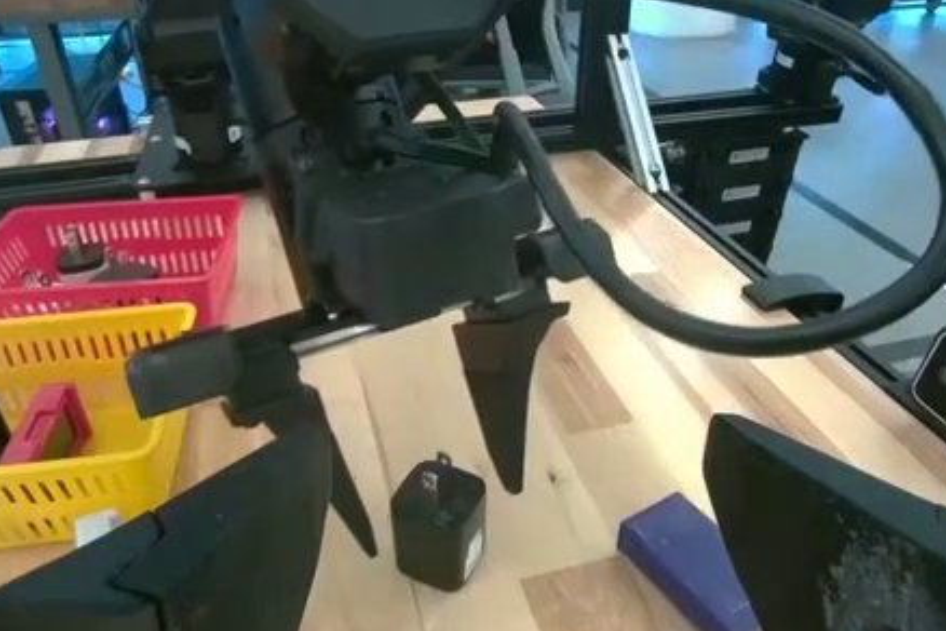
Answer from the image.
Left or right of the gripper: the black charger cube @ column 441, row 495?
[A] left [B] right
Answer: A
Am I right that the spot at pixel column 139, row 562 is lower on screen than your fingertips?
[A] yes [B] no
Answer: A
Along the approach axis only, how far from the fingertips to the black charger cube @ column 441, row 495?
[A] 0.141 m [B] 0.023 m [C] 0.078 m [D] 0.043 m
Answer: A
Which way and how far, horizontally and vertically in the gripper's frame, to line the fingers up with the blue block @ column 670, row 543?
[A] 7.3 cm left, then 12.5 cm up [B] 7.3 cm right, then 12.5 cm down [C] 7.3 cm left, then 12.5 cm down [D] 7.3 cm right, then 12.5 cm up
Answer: B
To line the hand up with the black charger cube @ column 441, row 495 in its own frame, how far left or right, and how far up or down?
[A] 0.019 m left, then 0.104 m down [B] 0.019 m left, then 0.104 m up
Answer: A
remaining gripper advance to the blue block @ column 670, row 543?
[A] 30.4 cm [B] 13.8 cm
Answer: B
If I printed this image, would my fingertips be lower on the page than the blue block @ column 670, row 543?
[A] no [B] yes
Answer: A
